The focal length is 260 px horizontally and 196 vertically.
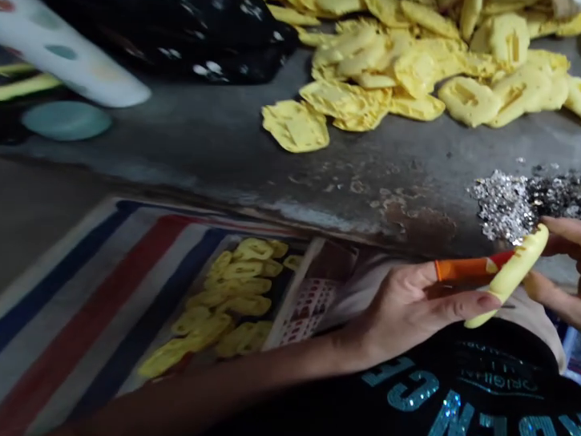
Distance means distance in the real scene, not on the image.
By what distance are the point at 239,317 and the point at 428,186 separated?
0.948 m

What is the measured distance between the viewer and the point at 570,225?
0.117 metres

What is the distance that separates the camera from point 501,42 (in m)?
0.320

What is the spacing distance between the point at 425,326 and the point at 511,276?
75 millimetres

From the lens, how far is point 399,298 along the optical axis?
185 mm

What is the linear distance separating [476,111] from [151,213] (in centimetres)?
87.1

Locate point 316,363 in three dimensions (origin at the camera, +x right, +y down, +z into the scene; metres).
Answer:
(0.017, 0.135, 0.211)

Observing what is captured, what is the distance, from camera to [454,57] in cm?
35.9

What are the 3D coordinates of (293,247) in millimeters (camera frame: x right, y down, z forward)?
(8, 136, 1073)

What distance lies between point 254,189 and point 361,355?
274mm

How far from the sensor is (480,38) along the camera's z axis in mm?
354

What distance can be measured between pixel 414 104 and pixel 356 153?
13.6cm

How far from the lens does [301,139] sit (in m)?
0.387

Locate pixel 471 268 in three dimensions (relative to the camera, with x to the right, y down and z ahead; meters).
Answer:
(0.120, 0.055, 0.167)

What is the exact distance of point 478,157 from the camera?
293 mm

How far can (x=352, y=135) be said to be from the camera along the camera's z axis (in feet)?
1.230

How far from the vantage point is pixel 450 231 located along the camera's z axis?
0.874ft
